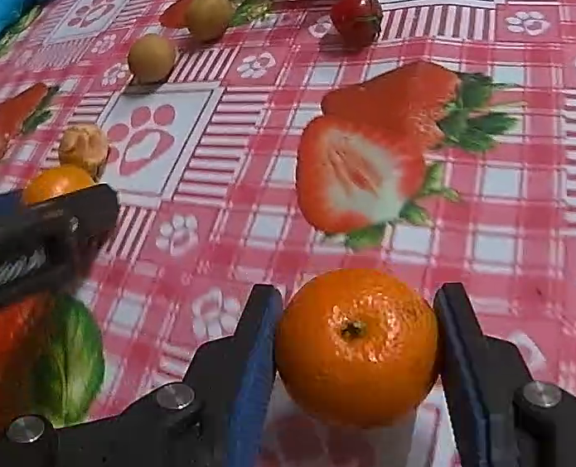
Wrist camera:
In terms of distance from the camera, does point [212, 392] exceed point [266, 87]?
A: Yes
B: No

B

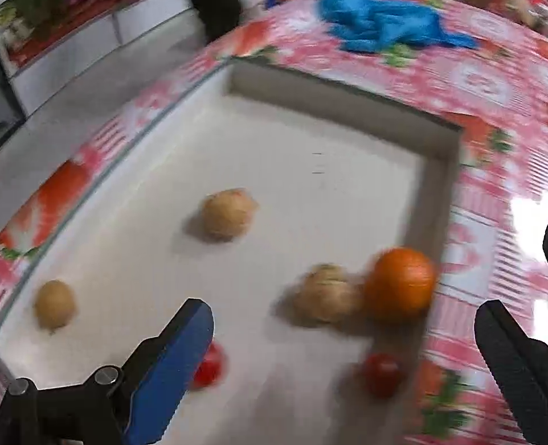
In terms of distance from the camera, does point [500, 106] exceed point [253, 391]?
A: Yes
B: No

A

